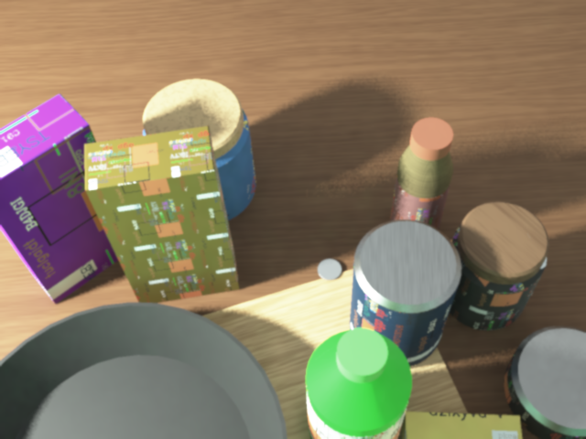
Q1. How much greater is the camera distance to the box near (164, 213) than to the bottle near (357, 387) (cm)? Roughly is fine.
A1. 7 cm.

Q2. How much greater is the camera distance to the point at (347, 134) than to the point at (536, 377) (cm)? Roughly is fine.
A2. 17 cm.

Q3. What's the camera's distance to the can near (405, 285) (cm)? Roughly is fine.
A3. 50 cm.

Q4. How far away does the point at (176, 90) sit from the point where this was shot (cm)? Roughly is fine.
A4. 61 cm.

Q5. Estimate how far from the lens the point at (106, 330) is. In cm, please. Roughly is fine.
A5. 58 cm.

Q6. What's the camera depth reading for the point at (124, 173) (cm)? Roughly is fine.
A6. 49 cm.

